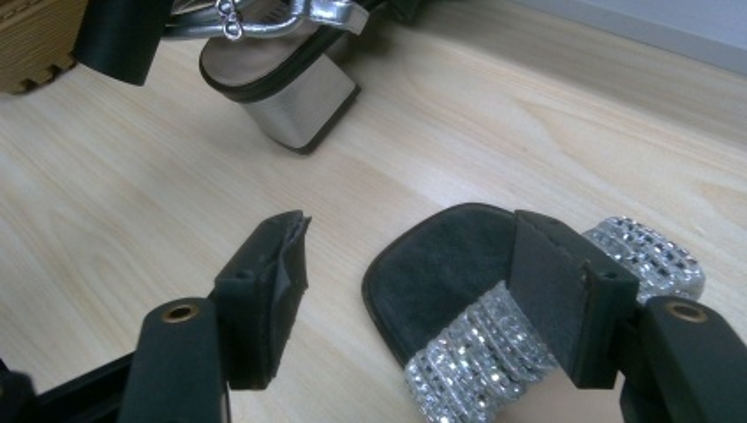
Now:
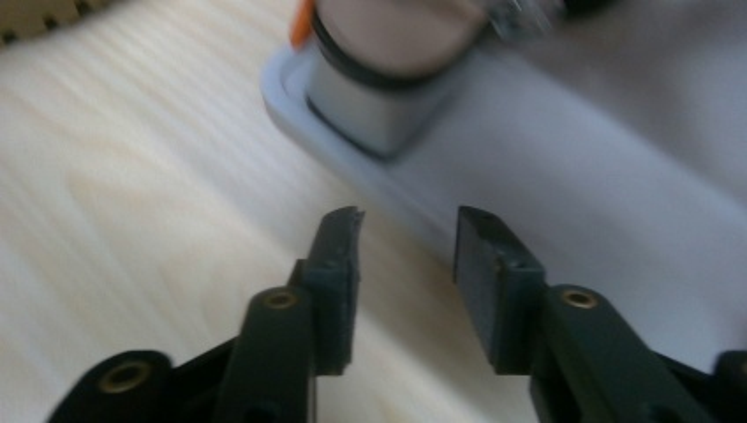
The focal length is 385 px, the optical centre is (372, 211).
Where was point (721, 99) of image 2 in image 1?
out of view
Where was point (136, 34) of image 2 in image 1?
out of view
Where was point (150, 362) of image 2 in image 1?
on the gripper
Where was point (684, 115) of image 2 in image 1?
out of view
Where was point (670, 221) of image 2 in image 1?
out of view
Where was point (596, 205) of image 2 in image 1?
out of view
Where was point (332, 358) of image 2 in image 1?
on the gripper
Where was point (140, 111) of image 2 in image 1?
out of view
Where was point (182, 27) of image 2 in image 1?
out of view
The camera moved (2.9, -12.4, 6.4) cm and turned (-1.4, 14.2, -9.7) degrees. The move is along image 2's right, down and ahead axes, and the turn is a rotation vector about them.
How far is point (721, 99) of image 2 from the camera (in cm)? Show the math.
Same point in image 1: out of view, so can't triangulate
Depth by eye ≈ 19.6 cm
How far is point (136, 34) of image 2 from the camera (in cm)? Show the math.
Same point in image 1: out of view, so can't triangulate
Depth by eye ≈ 18.8 cm
